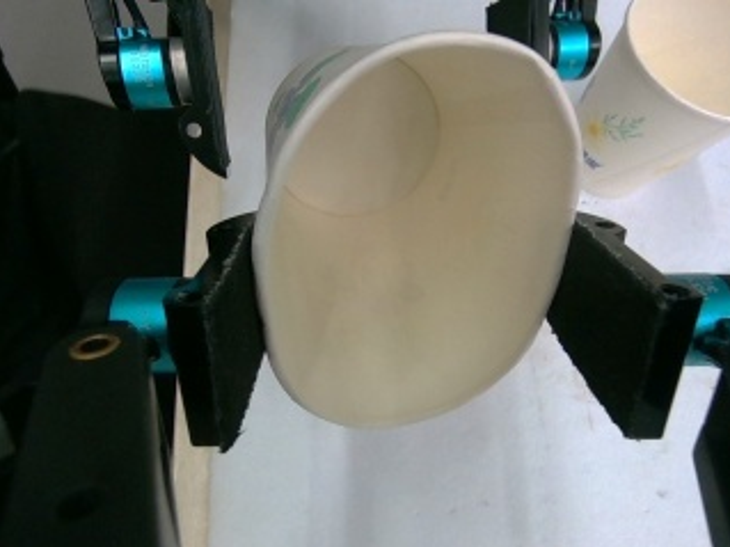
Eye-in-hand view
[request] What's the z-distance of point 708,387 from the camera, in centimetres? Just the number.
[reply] 23.4
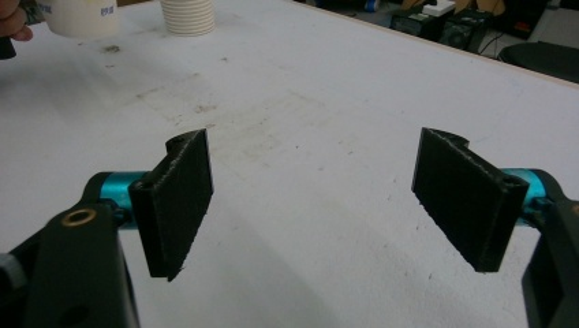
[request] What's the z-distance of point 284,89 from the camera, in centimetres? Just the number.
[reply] 32.1
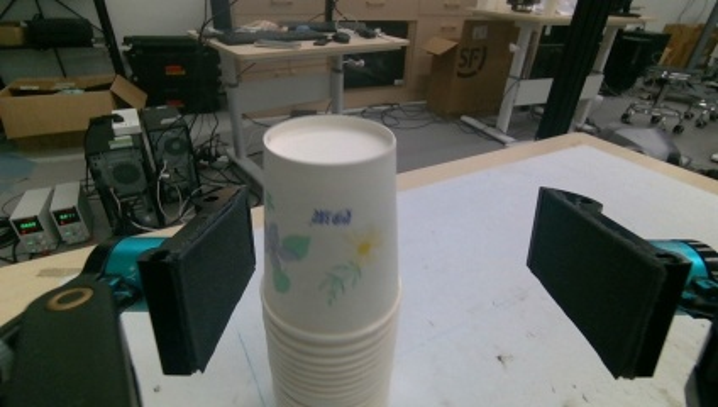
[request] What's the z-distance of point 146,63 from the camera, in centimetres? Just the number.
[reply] 231.5
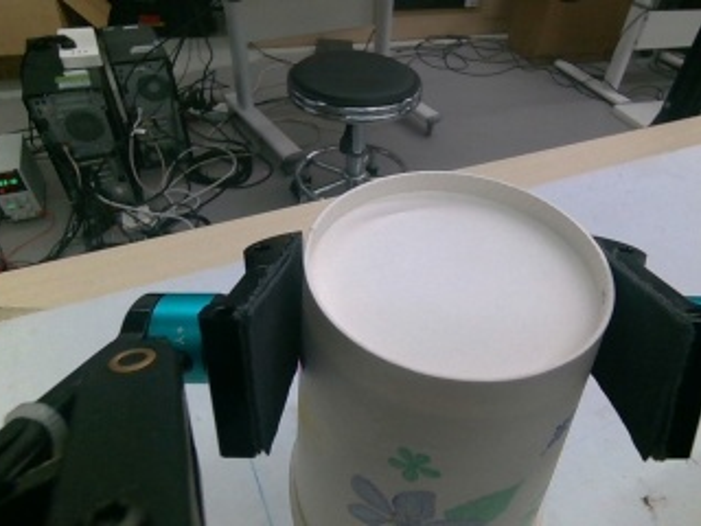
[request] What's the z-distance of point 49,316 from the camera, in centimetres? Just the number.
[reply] 31.1
